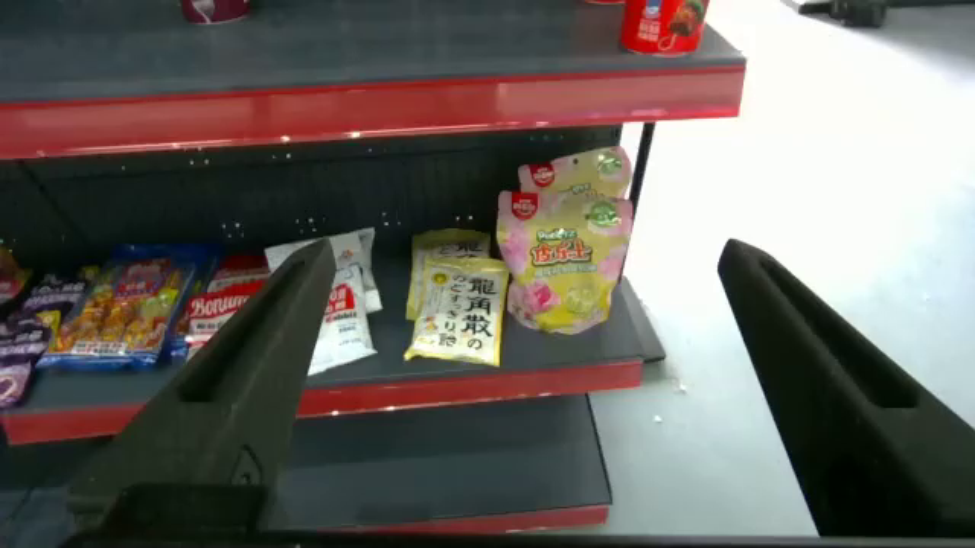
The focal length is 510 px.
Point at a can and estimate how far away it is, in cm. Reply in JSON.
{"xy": [651, 32], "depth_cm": 39.5}
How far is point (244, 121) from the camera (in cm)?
38.0
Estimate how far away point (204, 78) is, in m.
0.39
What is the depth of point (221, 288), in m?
0.78
